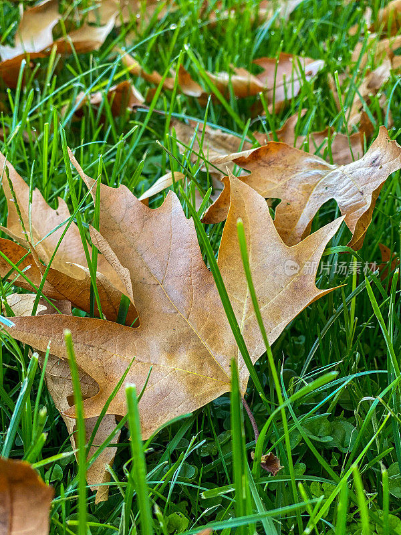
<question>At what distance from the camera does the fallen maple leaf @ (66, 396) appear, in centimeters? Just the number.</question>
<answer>39.1</answer>
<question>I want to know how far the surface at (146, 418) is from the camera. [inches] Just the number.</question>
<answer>14.9</answer>
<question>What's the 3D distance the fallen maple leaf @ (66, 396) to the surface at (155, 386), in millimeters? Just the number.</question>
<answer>46</answer>
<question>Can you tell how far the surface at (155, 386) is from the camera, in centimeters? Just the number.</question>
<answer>38.3</answer>
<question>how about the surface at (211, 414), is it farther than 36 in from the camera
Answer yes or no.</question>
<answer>No</answer>
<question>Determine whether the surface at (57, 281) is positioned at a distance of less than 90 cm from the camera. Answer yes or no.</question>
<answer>Yes</answer>
